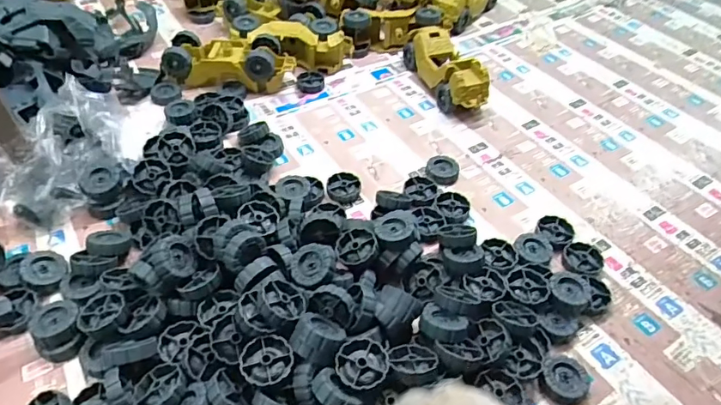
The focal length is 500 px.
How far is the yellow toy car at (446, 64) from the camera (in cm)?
69.3
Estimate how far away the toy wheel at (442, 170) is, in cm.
59.3
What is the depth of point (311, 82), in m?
0.70
